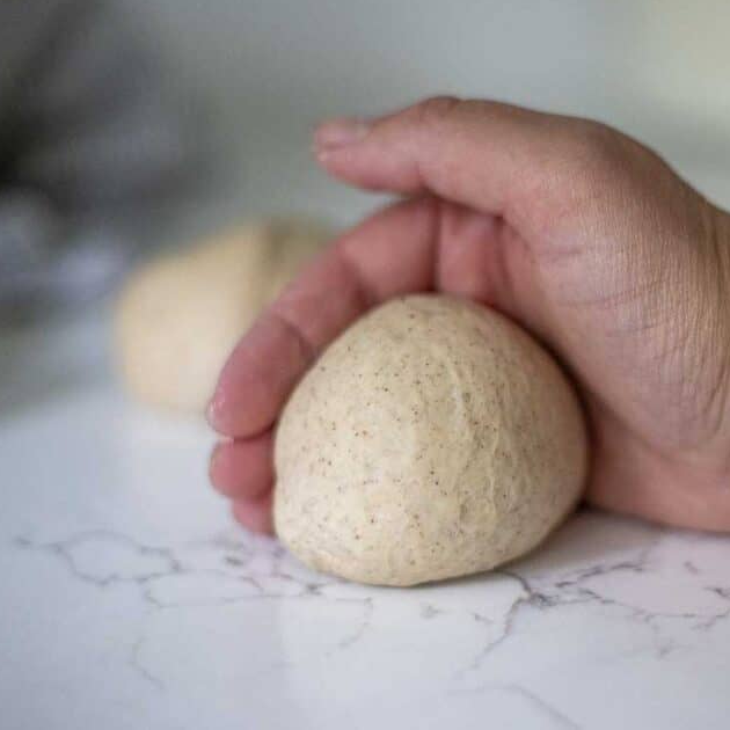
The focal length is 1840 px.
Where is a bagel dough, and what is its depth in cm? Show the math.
Pixel: (426, 445)
Edges: (274, 515), (568, 384)
Size in the image = √((568 - 274)² + (515 - 384)²) = 322 px
Actual size ≈ 7.0 cm
Distance = focal length · actual size / size in the image = 1840 · 7.0 / 322 = 40.0 cm
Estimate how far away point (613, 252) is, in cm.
40.7
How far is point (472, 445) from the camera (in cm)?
39.7
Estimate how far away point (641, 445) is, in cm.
43.4
